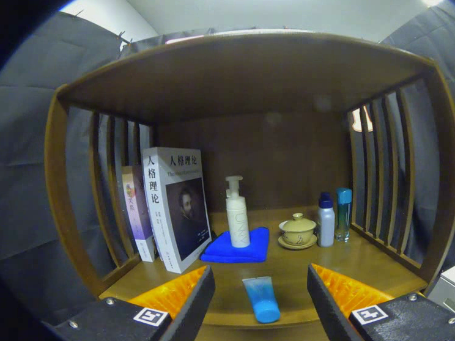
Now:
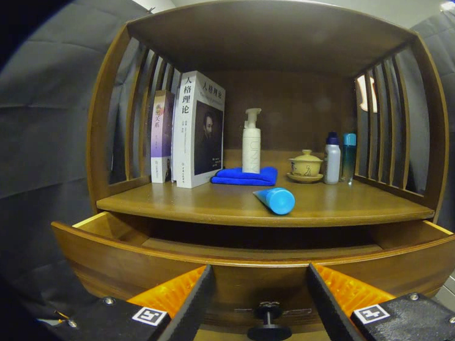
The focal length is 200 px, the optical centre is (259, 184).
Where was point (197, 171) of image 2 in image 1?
[183, 256]
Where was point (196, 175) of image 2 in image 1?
[183, 260]
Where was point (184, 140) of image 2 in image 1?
[162, 232]
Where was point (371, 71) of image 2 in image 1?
[369, 107]
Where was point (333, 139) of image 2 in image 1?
[326, 202]
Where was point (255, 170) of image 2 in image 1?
[245, 241]
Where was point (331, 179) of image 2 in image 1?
[326, 243]
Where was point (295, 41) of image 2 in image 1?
[272, 86]
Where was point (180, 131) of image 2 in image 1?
[156, 222]
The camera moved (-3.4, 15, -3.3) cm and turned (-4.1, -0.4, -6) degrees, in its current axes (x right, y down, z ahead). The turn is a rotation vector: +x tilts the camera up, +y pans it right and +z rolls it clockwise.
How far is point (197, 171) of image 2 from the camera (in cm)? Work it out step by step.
Match in image 1: (183, 256)
Lens distortion: too large to triangulate
Estimated depth ≈ 38.8 cm
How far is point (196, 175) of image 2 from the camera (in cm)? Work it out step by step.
Match in image 1: (183, 260)
Lens distortion: too large to triangulate
Estimated depth ≈ 38.6 cm
